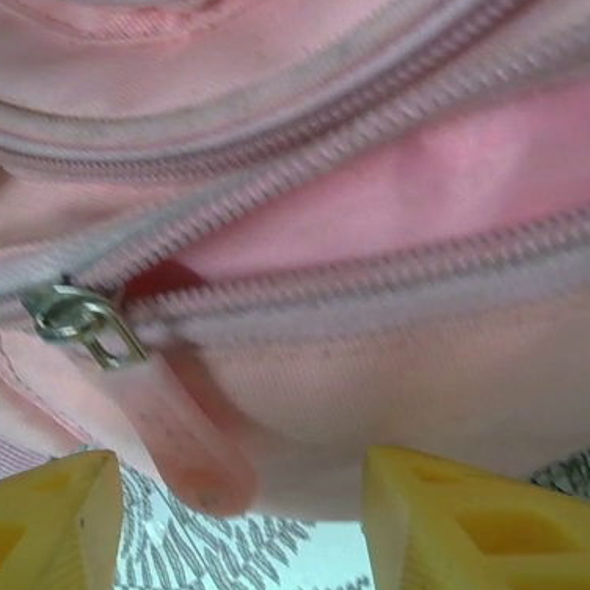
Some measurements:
- Splitting the photo down the middle, which half would be wrong to throw away if the zip at [460, 24] is needed, left or right?
- Right.
- With columns numbered from the left edge, is the column shift that would bring the zip at [460, 24] to the centre positive or negative?
- Negative.
